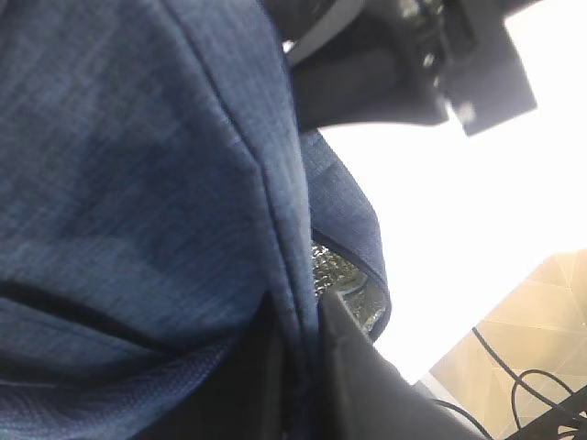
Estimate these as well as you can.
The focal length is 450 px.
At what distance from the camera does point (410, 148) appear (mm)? 369mm
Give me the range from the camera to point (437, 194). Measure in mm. 382mm
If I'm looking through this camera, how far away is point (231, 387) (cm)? 7.6cm
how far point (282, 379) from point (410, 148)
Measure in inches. 12.1in
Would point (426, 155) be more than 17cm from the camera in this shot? Yep
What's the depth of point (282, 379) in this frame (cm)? 8.9cm
